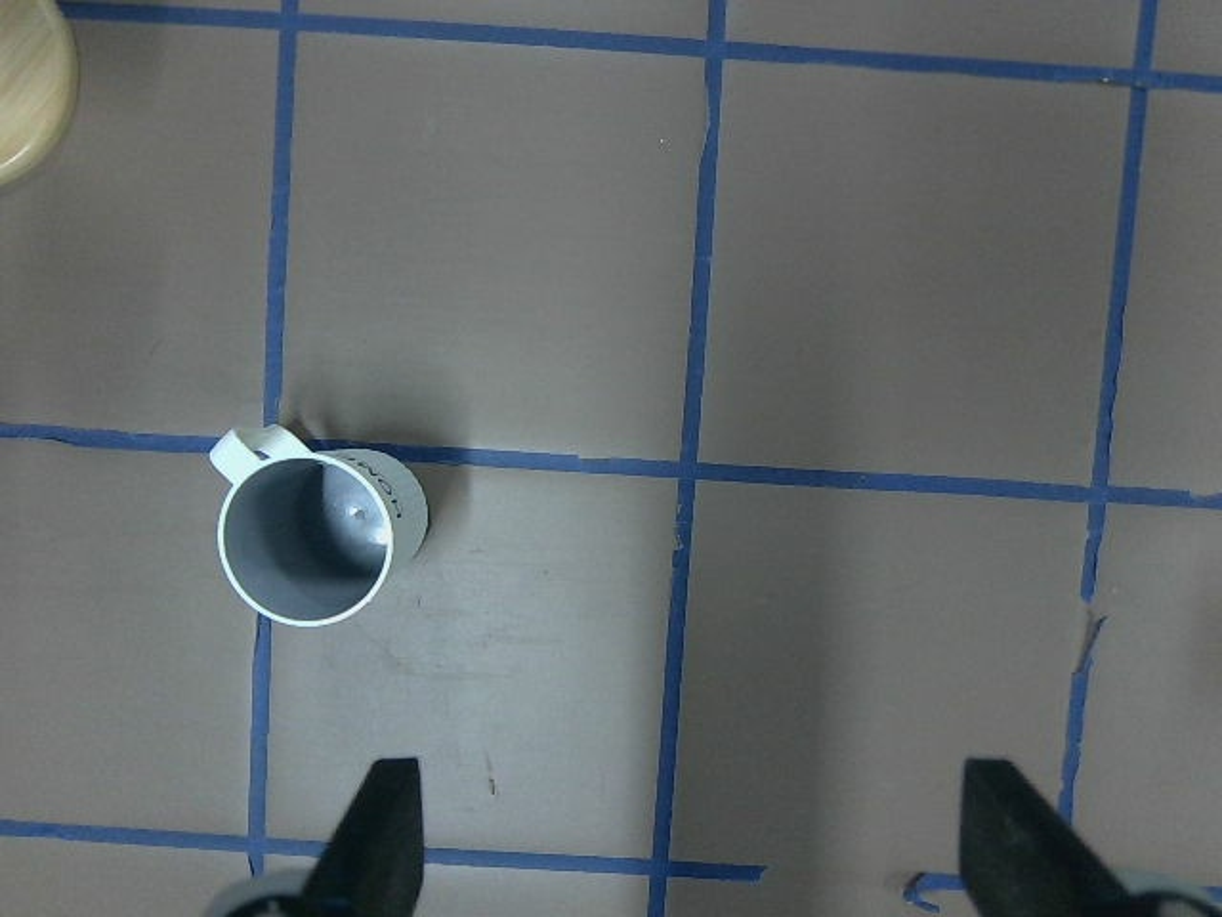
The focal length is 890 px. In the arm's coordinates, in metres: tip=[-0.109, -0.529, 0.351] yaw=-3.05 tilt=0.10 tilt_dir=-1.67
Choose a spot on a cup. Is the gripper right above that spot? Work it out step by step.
Cup: pixel (316, 526)
Where the gripper would land: (631, 548)
Gap right in the picture ≈ -0.185 m
Gap up in the picture ≈ 0.018 m
Picture right, in the arm's axes = (cos(yaw), sin(yaw)) = (cos(-3.05), sin(-3.05)) = (-0.996, -0.091)
Picture up, in the arm's axes = (-sin(yaw), cos(yaw)) = (0.091, -0.996)
Move = gap right × picture right + gap up × picture up = -0.185 × (-0.996, -0.091) + 0.018 × (0.091, -0.996) = (0.186, -0.001) m
Target = tip + move = (-0.109, -0.529) + (0.186, -0.001) = (0.077, -0.530) m
Length of the move = √(0.186² + (-0.001)²) = 0.186 m
Lined up (within 0.02 m)? 0.186 ≥ 0.02, so no
